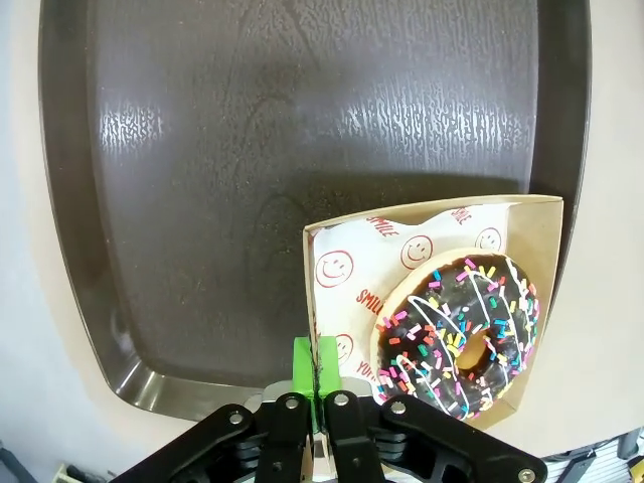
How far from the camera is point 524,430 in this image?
0.830 feet

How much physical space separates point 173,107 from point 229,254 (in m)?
0.086

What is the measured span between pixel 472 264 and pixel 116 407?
310mm

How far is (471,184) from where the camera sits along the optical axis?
0.576 feet

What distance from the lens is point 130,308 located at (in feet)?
0.723

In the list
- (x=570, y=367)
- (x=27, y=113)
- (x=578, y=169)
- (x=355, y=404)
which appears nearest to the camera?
(x=355, y=404)

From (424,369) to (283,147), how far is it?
12.8cm

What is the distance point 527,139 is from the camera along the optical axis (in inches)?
6.48

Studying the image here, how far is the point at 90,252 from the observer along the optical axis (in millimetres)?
193

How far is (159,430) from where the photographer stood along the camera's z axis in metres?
0.275

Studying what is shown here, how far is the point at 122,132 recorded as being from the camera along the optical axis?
0.176 metres

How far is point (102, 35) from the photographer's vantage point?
15.4 centimetres

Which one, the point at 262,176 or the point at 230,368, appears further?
the point at 230,368

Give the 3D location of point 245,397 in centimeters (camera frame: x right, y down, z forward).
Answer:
(-5.3, 10.6, 23.5)

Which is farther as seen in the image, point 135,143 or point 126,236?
point 126,236

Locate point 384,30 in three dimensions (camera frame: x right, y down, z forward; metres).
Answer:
(0.030, -0.102, 0.151)

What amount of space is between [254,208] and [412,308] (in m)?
0.095

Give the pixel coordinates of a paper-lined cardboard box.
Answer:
(433, 213)
